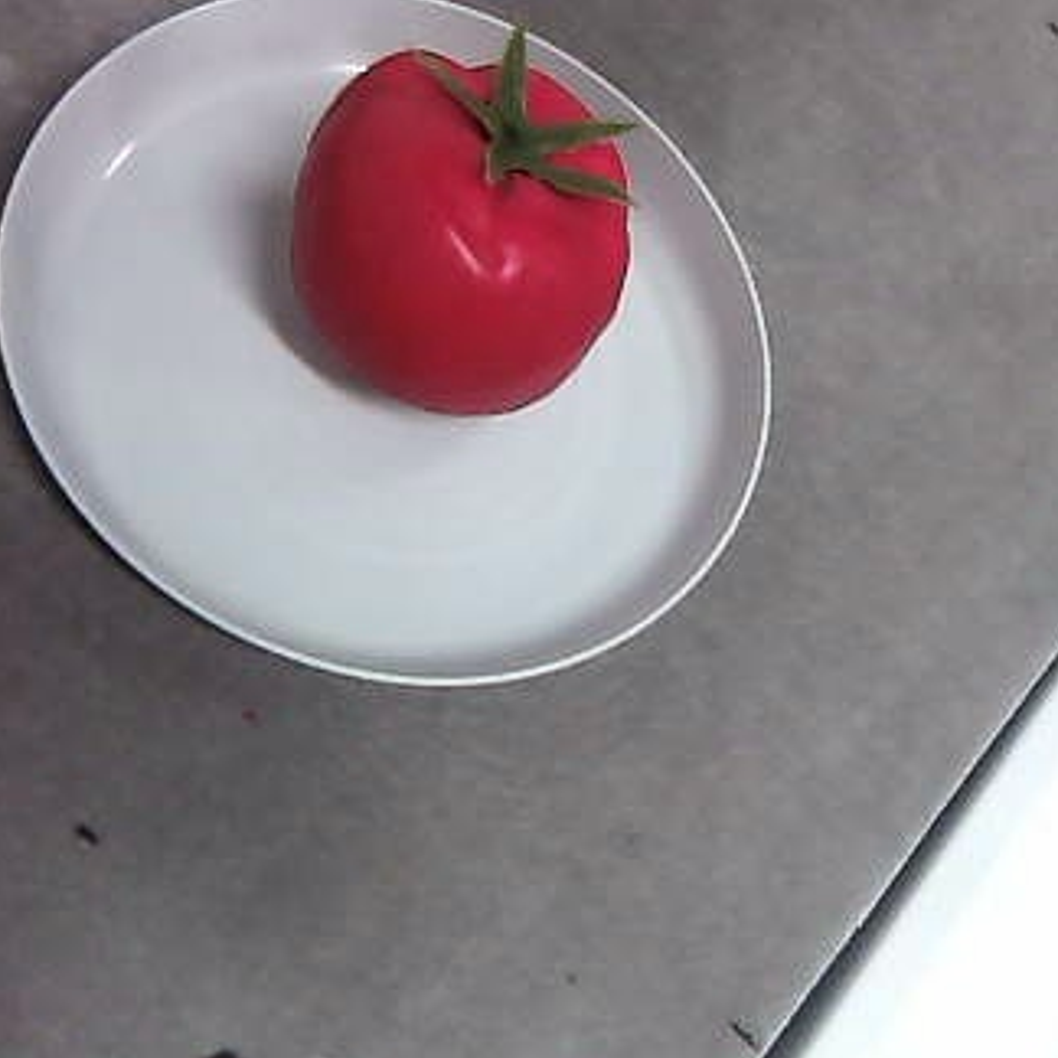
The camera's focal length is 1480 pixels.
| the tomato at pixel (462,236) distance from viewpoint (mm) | 321 |
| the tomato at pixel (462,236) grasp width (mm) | 74 |
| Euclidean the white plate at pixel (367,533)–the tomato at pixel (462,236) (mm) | 78 |
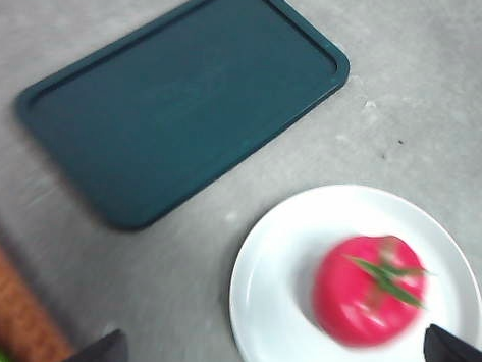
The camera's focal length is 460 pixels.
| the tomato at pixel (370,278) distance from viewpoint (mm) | 297 |
